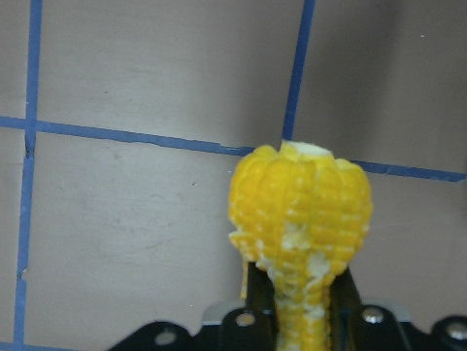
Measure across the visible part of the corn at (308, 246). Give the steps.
True size: about 3.9 cm
Endpoints: (235, 246), (360, 246)
Size in pixels = 360 - 235 = 125 px
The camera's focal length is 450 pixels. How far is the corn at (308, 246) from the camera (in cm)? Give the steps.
Distance from the camera = focal length * true size / size in pixels = 450 * 3.9 / 125 = 14.0 cm
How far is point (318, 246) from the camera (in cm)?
13.4
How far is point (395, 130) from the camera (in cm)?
44.6
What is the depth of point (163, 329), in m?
0.108
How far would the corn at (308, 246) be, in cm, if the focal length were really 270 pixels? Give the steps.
Distance from the camera = focal length * true size / size in pixels = 270 * 3.9 / 125 = 8.4 cm
